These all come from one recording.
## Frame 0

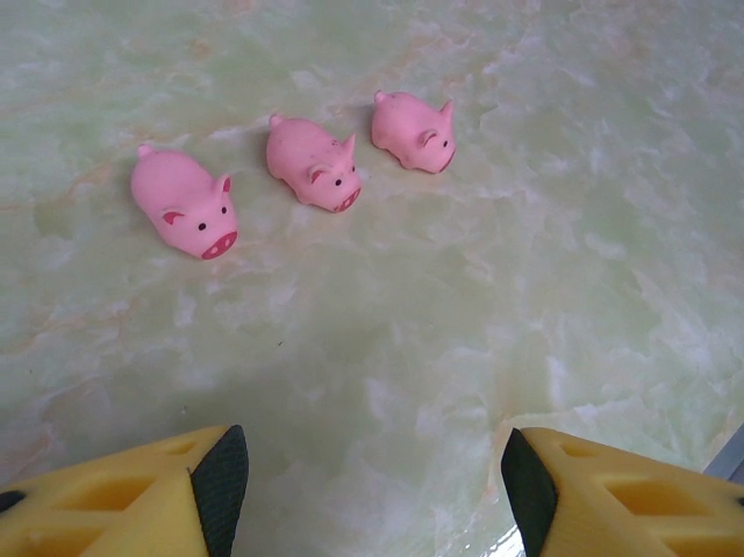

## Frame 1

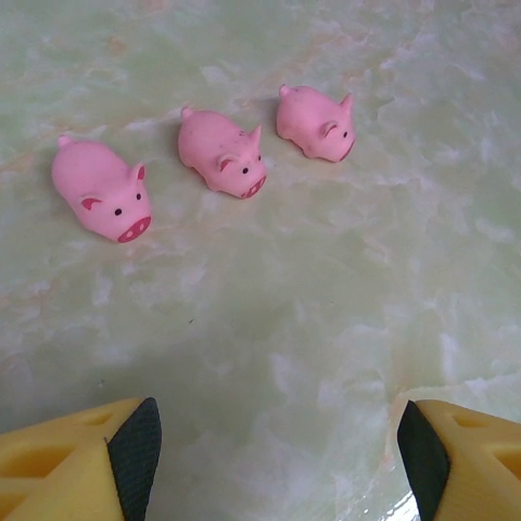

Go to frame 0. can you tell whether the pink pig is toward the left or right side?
left
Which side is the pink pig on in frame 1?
left
